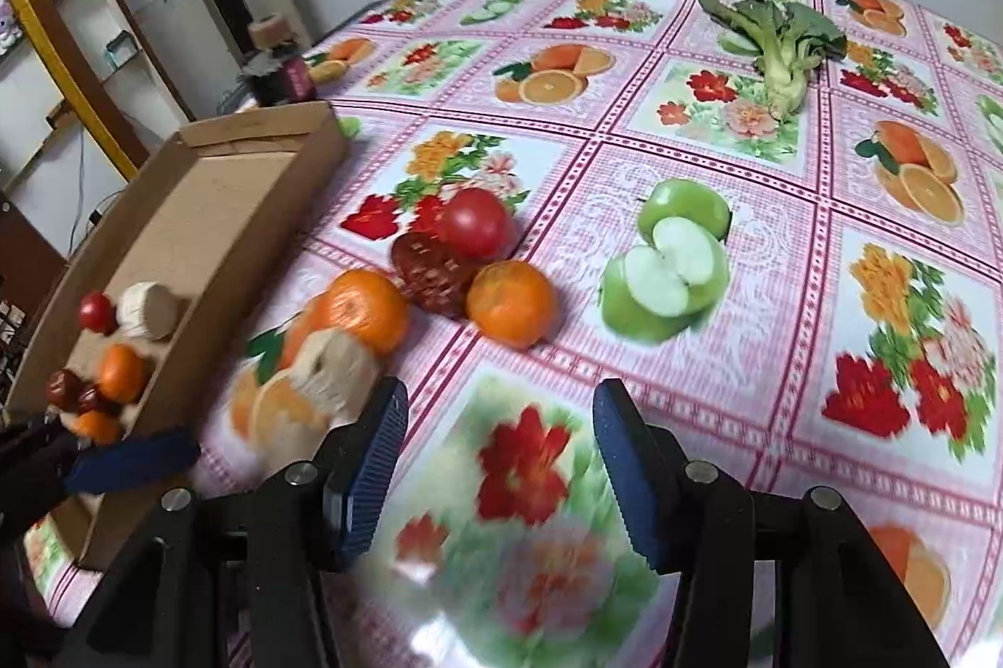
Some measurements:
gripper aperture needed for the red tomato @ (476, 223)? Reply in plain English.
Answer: Approximately 3.3 centimeters.
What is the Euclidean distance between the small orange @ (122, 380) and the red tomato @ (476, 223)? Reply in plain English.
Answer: Looks like 21.2 centimeters.
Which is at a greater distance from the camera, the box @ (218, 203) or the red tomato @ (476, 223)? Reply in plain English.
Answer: Farther: the box
